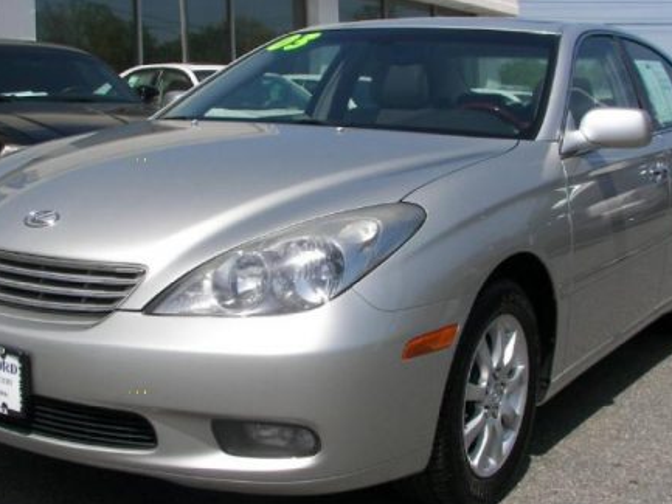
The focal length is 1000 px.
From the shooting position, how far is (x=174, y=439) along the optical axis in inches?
98.8

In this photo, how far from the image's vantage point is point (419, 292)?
259cm

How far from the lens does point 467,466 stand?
289 centimetres

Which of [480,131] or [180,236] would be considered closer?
[180,236]

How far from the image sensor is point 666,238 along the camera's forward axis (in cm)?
426

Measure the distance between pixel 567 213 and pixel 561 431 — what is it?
92cm

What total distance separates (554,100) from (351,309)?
1521mm

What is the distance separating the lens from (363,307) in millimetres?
2486

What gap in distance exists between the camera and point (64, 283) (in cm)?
262

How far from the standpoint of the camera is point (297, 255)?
2.55 metres

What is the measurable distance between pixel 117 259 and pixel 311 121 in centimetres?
138

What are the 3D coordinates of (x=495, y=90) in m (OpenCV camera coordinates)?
(0.61, -0.61, 3.80)

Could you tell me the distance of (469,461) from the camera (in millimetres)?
2936

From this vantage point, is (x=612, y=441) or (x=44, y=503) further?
(x=612, y=441)

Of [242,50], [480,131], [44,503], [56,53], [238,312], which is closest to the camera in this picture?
[238,312]

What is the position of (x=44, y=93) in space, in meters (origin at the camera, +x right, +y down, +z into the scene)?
(-2.24, -1.22, 7.64)

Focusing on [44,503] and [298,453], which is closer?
[298,453]

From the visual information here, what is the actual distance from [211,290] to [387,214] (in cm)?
52

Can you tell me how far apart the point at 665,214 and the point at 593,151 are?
754 mm

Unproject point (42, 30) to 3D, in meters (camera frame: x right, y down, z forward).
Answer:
(-4.32, -3.27, 14.59)

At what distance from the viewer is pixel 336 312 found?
2460 mm

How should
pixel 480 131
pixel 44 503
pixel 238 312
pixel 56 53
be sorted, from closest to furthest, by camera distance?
pixel 238 312, pixel 44 503, pixel 480 131, pixel 56 53

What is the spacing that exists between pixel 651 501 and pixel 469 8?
2483 cm
